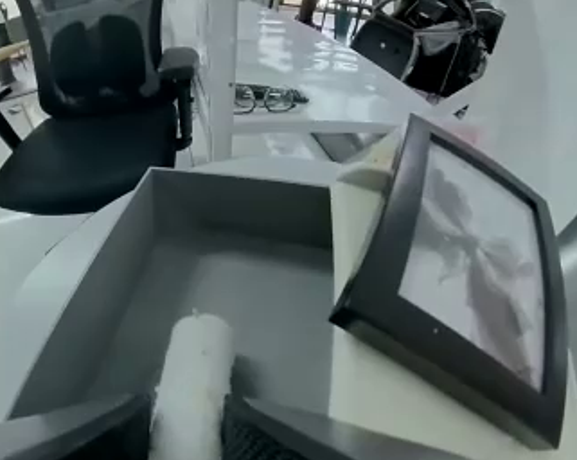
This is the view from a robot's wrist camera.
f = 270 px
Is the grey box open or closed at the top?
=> Open at the top
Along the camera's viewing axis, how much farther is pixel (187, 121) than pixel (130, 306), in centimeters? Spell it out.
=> Fifty-six centimetres.
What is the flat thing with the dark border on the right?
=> It is a picture frame with a dark border.
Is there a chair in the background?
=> Yes, there is a black office chair at the upper left.
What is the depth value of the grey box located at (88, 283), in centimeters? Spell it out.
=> Eleven centimetres.
